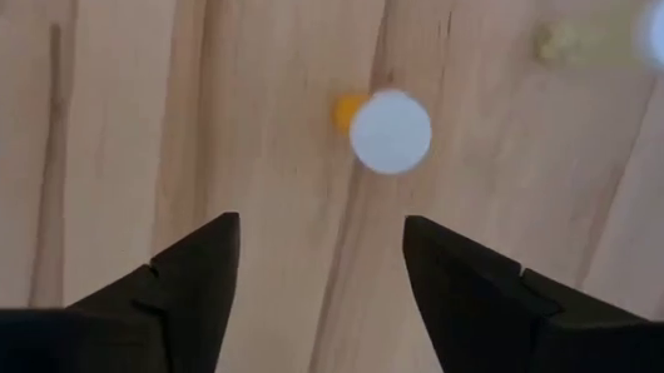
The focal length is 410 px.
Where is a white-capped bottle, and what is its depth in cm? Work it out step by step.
Position in the image: (389, 132)
Endpoints: (378, 91), (387, 174)
Size in the image = √((387 - 378)² + (174 - 91)²) = 83 px
True size ≈ 2.8 cm
Depth = focal length · true size / size in the image = 410 · 2.8 / 83 = 13.8 cm
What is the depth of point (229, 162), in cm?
19.5
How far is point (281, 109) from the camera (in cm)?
19.1
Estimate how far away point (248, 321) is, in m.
0.213
